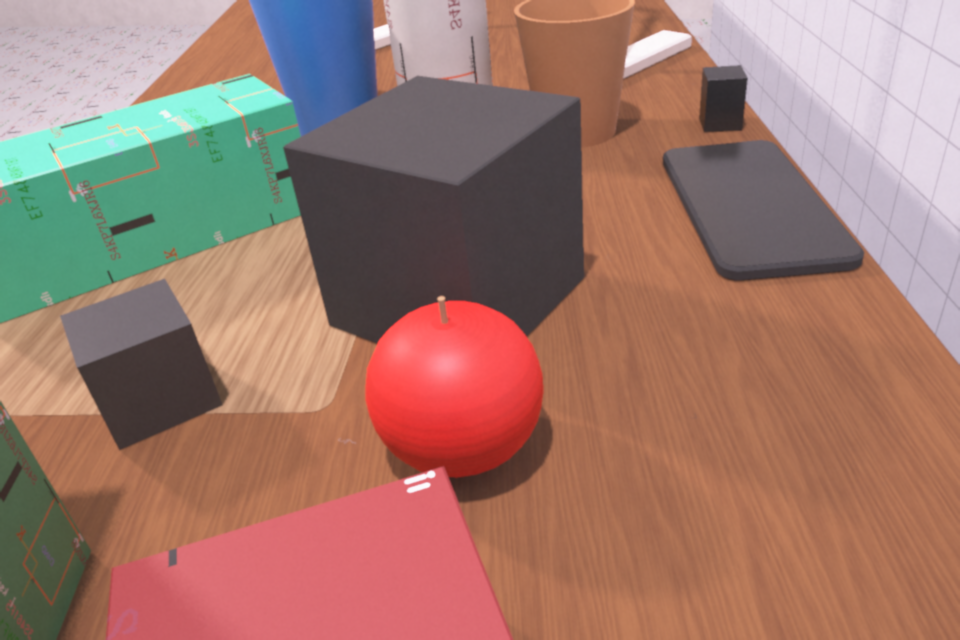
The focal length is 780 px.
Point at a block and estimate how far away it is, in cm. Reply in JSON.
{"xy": [723, 98], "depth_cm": 52.2}
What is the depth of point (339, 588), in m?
0.188
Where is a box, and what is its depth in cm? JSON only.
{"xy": [443, 203], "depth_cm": 29.5}
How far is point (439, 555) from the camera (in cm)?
19.3
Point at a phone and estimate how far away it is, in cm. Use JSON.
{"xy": [758, 212], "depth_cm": 42.4}
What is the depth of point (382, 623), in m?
0.179
